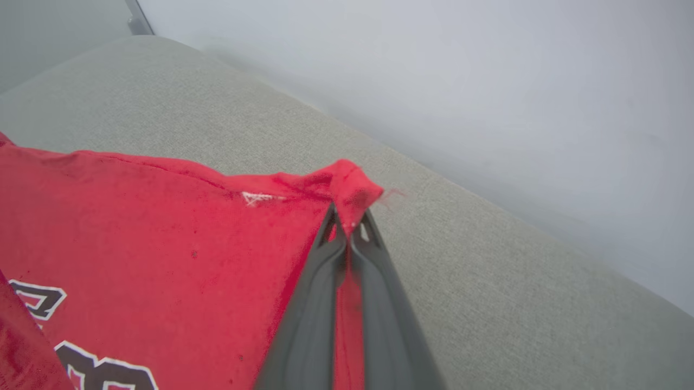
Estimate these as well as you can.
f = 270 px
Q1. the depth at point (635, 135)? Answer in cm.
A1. roughly 31.8 centimeters

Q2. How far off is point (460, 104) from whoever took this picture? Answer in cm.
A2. roughly 43.2 centimeters

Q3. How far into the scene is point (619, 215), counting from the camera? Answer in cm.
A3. roughly 39.5 centimeters

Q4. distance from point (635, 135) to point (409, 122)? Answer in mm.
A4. roughly 324 millimeters

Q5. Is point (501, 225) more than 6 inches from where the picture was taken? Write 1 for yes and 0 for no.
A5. 1

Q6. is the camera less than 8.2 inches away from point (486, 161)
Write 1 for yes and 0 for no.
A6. 0

